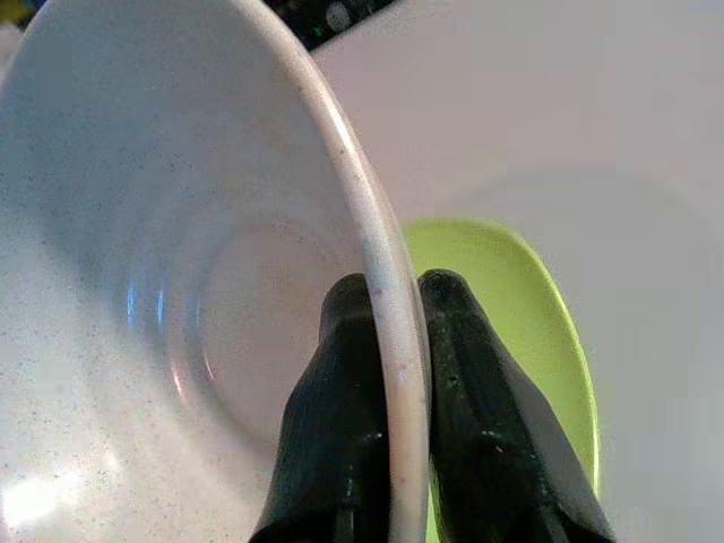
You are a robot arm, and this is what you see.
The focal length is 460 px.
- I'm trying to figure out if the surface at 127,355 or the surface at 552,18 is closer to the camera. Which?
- the surface at 127,355
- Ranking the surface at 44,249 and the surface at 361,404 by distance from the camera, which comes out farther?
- the surface at 44,249
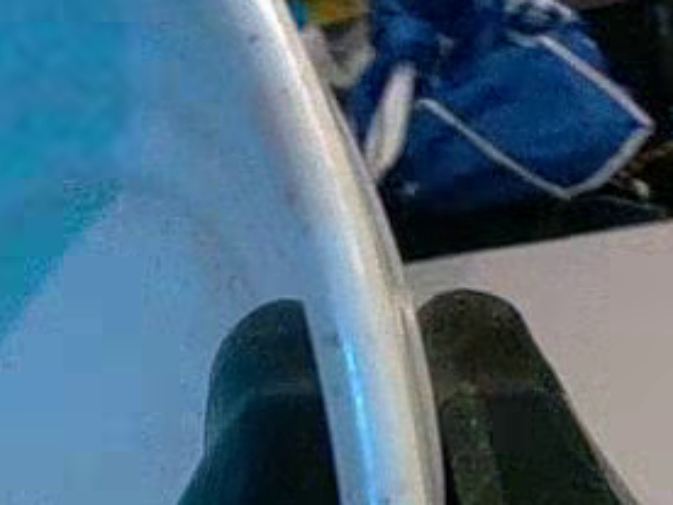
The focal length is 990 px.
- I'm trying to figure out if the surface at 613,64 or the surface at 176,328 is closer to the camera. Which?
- the surface at 176,328
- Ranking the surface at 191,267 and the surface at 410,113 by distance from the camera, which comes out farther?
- the surface at 410,113
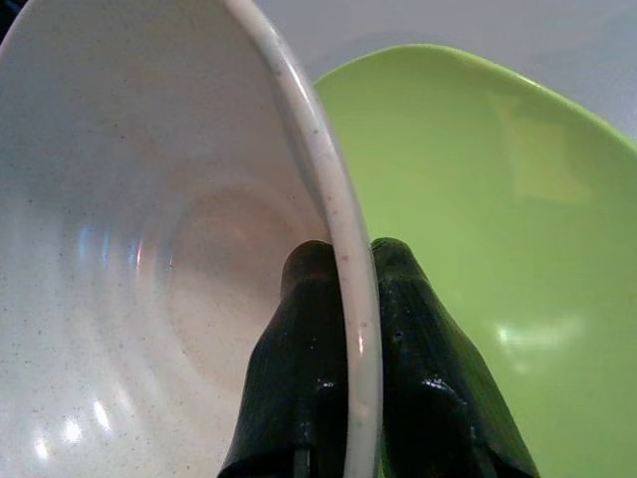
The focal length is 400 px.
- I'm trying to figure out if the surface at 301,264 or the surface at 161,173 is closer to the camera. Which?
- the surface at 301,264
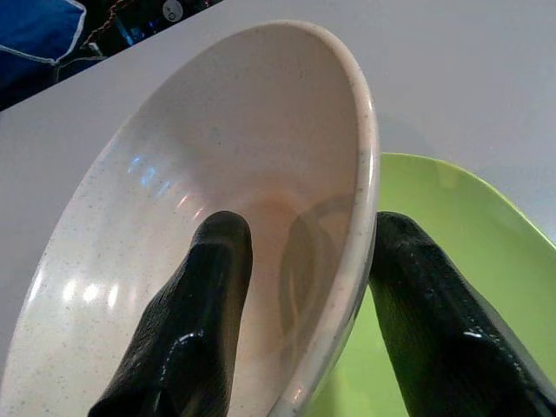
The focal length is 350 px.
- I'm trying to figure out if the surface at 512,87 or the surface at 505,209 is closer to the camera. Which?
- the surface at 505,209
